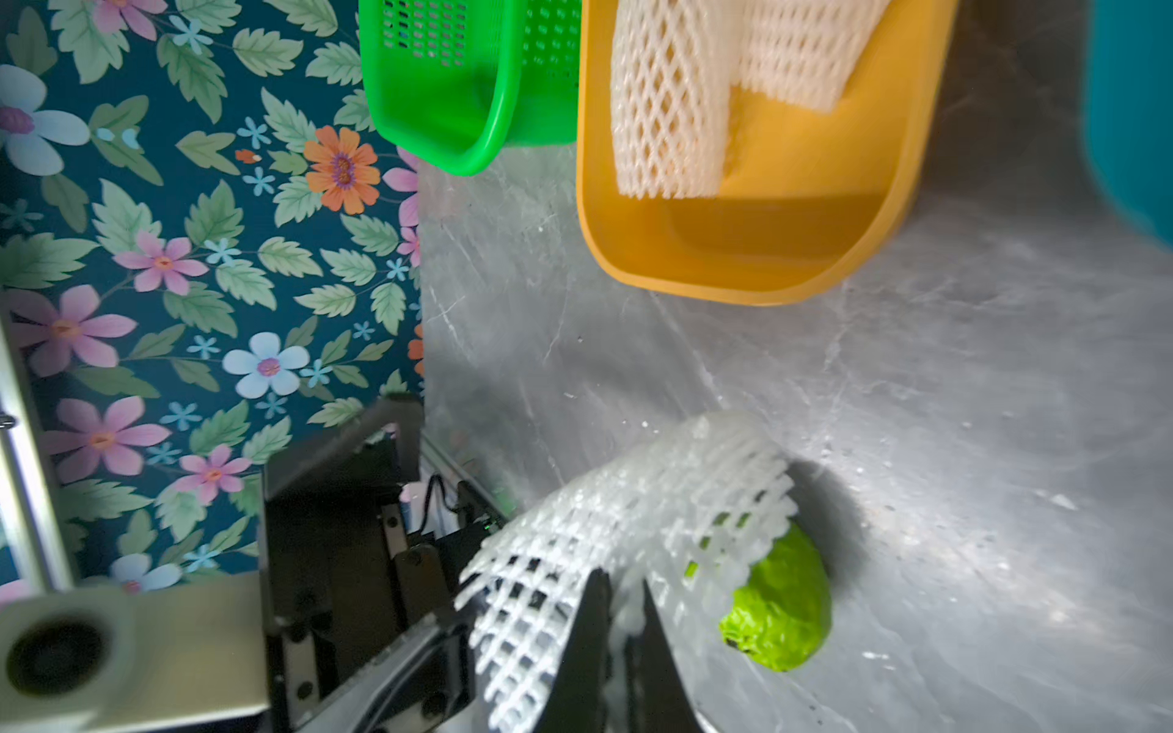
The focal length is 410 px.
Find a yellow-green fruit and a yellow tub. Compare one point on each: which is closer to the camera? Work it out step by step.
Yellow-green fruit: at (776, 624), depth ≈ 18.4 cm
Yellow tub: at (812, 202), depth ≈ 20.5 cm
Compare the depths: 18.4 < 20.5
Closer: yellow-green fruit
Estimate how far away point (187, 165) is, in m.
0.472
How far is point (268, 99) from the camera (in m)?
0.502
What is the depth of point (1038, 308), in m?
0.155
